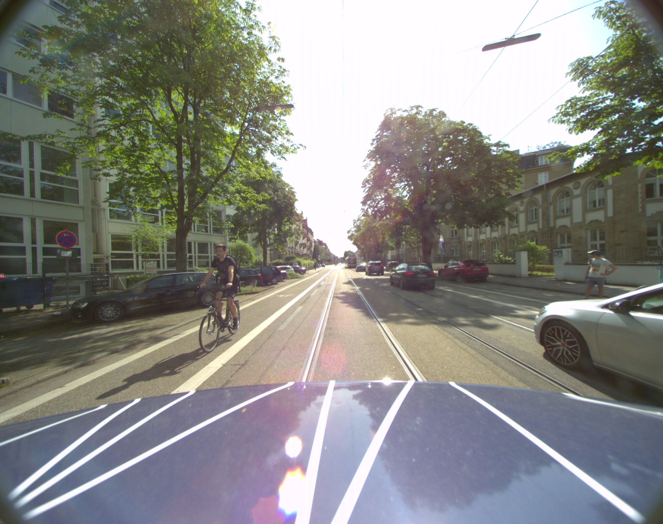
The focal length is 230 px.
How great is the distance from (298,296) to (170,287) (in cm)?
557

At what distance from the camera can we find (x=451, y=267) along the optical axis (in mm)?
17056

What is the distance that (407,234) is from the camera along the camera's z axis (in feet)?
109

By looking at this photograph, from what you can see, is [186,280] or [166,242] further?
[166,242]

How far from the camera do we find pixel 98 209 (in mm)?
16108

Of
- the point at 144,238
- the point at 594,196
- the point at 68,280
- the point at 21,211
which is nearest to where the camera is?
the point at 21,211

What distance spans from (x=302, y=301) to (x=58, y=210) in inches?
532

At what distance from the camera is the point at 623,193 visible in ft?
50.6

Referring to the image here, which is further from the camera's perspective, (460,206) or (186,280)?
(460,206)

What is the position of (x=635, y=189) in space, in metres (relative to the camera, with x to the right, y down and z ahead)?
(19.64, -4.83, 15.10)

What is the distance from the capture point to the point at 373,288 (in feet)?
47.8

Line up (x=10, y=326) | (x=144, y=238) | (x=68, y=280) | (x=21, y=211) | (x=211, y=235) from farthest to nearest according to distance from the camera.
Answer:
(x=211, y=235) → (x=144, y=238) → (x=68, y=280) → (x=21, y=211) → (x=10, y=326)

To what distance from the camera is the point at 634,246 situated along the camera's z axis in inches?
599

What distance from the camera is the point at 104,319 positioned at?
709cm

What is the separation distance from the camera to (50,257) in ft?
38.4

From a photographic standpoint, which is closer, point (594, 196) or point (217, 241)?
point (594, 196)

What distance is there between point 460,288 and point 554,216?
1484 cm

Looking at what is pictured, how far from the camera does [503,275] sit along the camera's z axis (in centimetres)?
1852

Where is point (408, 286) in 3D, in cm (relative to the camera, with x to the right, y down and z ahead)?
(376, 107, 1156)

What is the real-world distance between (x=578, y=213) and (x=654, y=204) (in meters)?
3.77

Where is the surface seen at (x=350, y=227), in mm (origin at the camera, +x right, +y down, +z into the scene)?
(5455, -11061, 70221)

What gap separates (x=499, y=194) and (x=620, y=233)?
24.8 feet

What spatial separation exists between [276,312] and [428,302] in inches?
234
